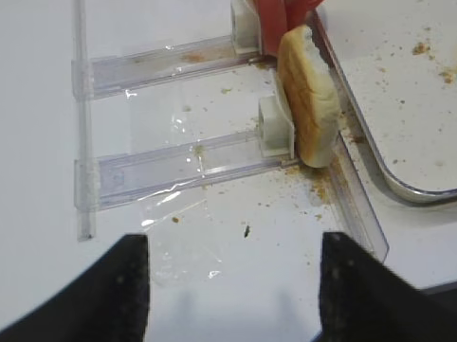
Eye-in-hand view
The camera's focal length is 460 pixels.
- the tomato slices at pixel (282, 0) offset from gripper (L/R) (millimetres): right: 36
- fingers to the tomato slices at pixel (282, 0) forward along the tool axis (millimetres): 236
